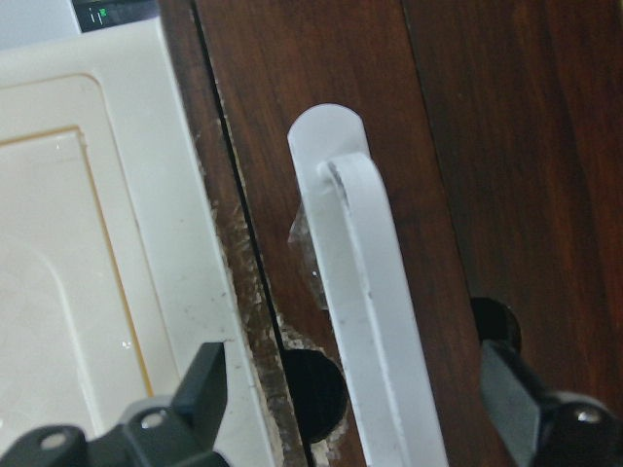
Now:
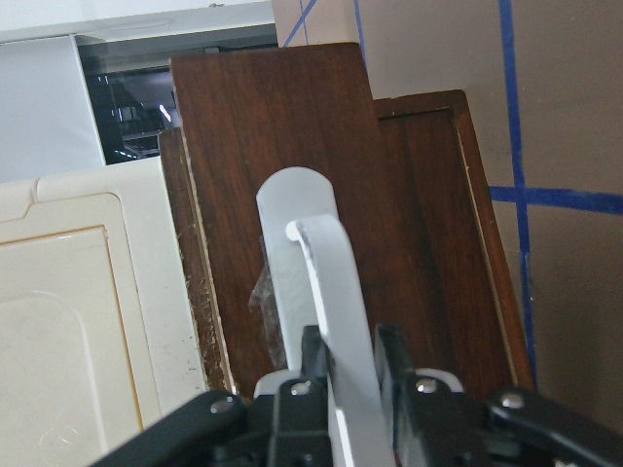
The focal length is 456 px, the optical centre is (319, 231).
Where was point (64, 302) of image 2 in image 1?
[28, 246]
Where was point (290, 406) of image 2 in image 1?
on the gripper
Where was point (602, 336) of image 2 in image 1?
out of view
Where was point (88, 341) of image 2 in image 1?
[69, 303]
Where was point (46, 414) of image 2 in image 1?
[17, 412]
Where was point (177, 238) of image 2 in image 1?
[194, 144]
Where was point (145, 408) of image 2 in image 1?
hidden
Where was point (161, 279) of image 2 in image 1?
[172, 208]
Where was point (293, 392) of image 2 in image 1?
on the gripper
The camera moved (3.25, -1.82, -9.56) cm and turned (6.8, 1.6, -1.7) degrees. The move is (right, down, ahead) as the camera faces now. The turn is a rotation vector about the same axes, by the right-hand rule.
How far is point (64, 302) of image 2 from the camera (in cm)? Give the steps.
Match in image 1: (28, 246)
Lens distortion: small
With the camera's turn undone = (28, 246) rotated by (-6.8, -1.6, 1.7) degrees = (6, 292)
Shift in x = 6 - 64 = -58 px
Pixels from centre = 6 - 319 = -313 px
Depth = (focal length × move right - pixels from centre × move ahead) / shift = (456 × 3.25 - (-313) × (-9.56)) / (-58) = (1482 - 2992.28) / (-58) = -1510.28 / (-58) = 26.0 cm
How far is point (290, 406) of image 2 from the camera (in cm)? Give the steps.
Match in image 1: it moves with the camera, so can't triangulate
Estimated depth ≈ 10.1 cm
